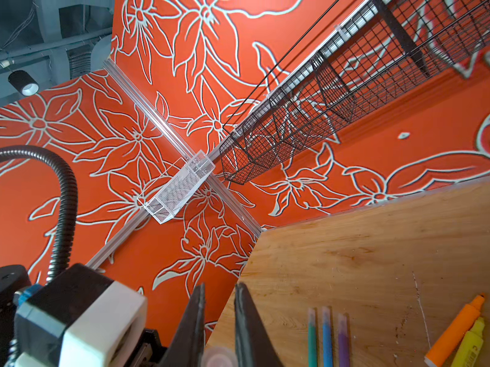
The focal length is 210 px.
If the image were rotated by two quarter turns, would the orange pen at x=461, y=325 sit on the left or right?
[A] left
[B] right
Answer: [A]
Which way would a fan aimed from the orange pen at x=461, y=325 at the purple marker pen at x=342, y=320 push the air, right or left as seen by the camera?
[A] left
[B] right
Answer: [A]
To keep clear of the purple marker pen at x=342, y=320, which way should the gripper head, left or right, from the camera's view?
[A] right
[B] left
Answer: [B]
